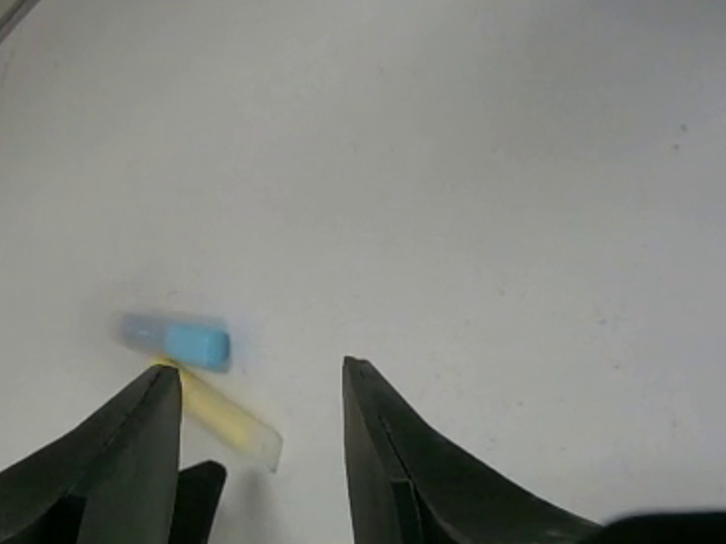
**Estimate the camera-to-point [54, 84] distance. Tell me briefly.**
Looking through the camera, point [54, 84] is about 59.5 centimeters away.

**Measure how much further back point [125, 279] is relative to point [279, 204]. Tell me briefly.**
Seen from the camera, point [125, 279] lies further off than point [279, 204] by about 10.1 centimeters.

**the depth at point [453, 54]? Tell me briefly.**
The distance between the lens and point [453, 54] is 34.9 centimeters.

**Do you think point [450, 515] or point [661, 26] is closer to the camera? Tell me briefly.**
Of point [450, 515] and point [661, 26], the lower depth value goes to point [450, 515].

